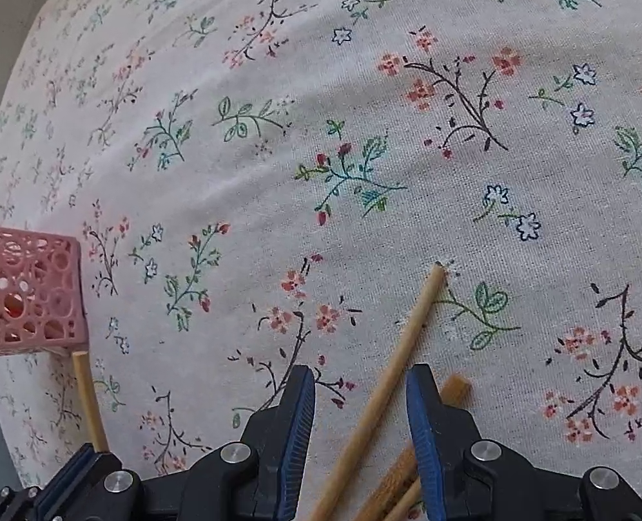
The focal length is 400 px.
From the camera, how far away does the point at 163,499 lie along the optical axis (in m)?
0.066

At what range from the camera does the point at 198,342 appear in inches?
6.87

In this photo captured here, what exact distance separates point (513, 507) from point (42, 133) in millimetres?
408

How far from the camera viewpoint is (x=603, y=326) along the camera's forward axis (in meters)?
0.105

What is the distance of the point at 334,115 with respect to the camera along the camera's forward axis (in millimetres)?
153

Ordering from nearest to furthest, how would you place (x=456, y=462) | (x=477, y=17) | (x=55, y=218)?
(x=456, y=462), (x=477, y=17), (x=55, y=218)

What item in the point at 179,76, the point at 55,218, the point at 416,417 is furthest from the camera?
the point at 55,218

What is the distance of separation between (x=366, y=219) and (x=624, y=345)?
0.103 metres

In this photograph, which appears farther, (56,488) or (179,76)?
(179,76)

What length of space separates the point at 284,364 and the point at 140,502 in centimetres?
9.4

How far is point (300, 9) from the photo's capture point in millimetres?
169

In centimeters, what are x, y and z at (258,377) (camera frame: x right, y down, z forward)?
(-2.7, 4.9, 16.0)

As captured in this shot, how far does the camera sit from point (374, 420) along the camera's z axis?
13.6cm

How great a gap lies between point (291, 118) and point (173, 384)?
0.137 m

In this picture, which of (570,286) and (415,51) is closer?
(570,286)

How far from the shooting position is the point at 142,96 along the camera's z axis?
0.706 ft

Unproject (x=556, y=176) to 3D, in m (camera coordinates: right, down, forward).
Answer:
(0.079, -0.030, 0.115)

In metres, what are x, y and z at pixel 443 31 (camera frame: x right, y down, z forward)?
(0.047, -0.093, 0.135)

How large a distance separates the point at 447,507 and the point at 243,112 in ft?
0.564

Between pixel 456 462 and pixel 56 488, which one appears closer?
pixel 456 462

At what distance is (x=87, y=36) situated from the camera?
0.275m

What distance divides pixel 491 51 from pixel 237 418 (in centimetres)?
18.5

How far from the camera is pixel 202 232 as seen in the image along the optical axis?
178mm
